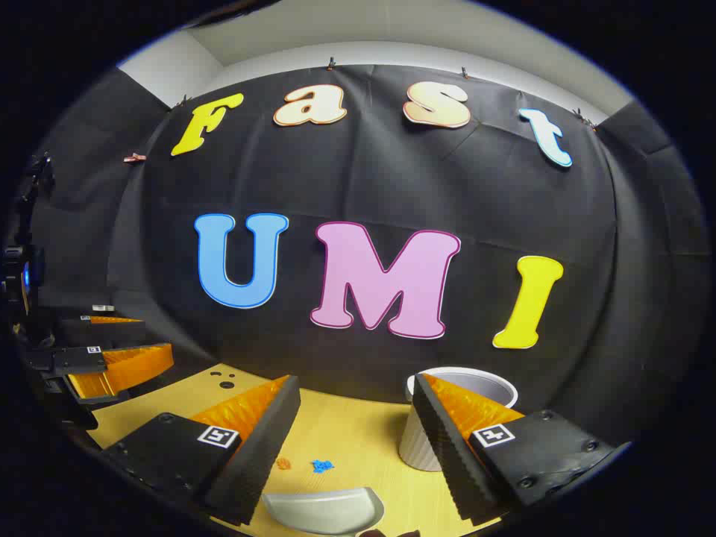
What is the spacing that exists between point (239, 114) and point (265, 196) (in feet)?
1.191

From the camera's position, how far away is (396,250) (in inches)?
21.94

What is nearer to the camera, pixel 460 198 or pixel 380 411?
pixel 460 198

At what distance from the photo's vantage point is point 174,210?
62.0cm

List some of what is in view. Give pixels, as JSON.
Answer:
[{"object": "dustpan", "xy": [323, 509]}]

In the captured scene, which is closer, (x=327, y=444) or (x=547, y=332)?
(x=327, y=444)

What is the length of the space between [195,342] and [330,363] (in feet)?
1.783

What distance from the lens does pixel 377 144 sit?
515 mm

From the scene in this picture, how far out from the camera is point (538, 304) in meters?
0.501

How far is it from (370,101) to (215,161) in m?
0.498

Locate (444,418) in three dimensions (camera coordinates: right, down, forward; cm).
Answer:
(4.0, 7.7, 8.3)

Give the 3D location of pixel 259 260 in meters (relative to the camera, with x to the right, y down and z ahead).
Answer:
(-0.265, -0.025, 0.607)

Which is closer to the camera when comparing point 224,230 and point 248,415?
point 248,415

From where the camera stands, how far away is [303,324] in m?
0.629

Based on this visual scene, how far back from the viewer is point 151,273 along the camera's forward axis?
68.4 cm

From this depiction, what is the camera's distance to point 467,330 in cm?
56.0

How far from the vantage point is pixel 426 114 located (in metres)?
0.489

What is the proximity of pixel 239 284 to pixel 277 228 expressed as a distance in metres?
0.223
